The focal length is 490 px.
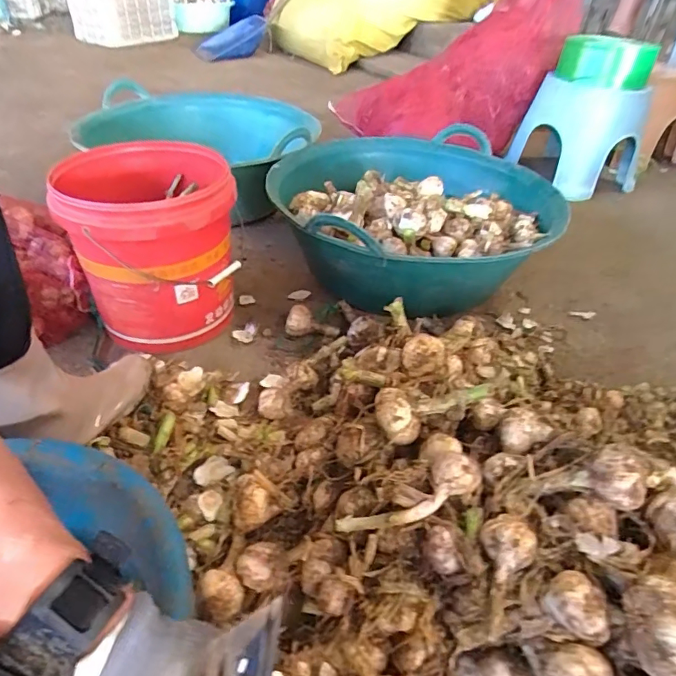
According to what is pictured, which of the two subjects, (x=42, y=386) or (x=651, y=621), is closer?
(x=651, y=621)

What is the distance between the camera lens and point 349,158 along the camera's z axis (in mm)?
1113

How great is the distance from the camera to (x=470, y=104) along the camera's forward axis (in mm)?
1446

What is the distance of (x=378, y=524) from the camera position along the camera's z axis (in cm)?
45.0

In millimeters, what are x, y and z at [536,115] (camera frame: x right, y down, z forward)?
(589, -661, 1441)

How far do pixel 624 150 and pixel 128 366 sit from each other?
1.513m

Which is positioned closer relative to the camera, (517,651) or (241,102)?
(517,651)

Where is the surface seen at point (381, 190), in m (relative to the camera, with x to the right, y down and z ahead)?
(0.078, -0.267, 0.874)

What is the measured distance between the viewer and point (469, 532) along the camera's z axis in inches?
16.97

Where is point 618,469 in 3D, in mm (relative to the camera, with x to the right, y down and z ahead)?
(233, 109, 408)

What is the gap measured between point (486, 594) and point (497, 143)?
148.5cm

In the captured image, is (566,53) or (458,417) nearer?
(458,417)

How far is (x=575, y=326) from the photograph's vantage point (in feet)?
3.045

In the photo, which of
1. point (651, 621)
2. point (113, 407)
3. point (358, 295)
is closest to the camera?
point (651, 621)

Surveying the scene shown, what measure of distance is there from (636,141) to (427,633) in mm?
1509

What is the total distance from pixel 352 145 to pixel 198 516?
0.875 m

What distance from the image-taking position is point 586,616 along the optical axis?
0.354 m

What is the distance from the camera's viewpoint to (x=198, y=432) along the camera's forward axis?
633mm

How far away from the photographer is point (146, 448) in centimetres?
59.1

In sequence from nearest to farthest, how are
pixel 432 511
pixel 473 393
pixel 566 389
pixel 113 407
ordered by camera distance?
pixel 432 511, pixel 473 393, pixel 113 407, pixel 566 389

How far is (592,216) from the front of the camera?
4.507ft

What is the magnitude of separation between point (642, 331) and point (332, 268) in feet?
1.963

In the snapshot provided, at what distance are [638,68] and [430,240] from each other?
0.954m
